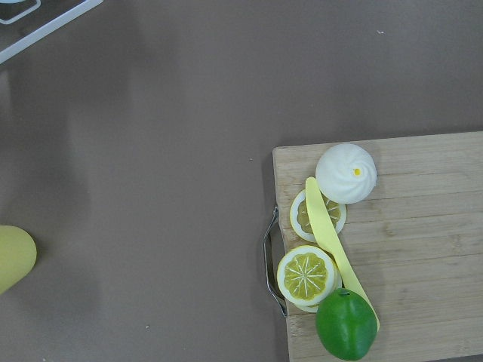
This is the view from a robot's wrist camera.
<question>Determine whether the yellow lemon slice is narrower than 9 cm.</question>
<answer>Yep</answer>
